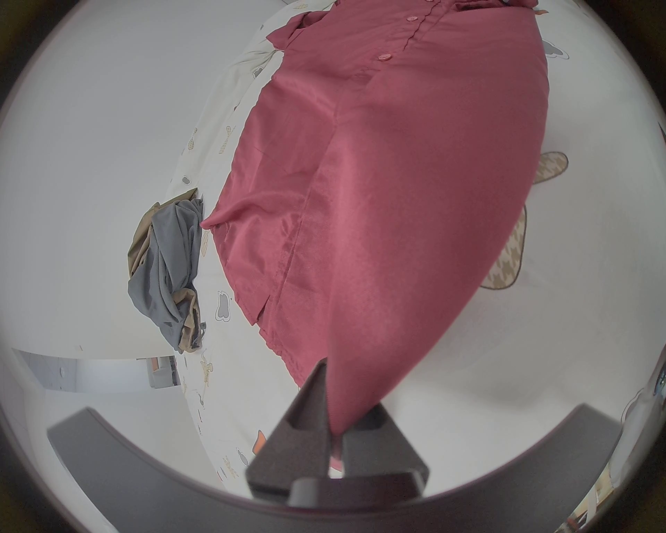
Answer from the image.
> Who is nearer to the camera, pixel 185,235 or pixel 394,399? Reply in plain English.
Pixel 394,399.
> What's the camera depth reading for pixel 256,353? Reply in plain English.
Estimated at 161 millimeters.
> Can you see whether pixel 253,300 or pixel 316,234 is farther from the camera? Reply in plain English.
The more distant is pixel 253,300.
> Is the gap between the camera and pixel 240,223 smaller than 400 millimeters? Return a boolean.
true
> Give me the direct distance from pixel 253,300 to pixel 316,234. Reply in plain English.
roughly 90 millimeters
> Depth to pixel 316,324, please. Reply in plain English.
It's roughly 104 millimeters from the lens.
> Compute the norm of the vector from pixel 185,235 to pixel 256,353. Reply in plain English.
My estimate is 323 millimeters.
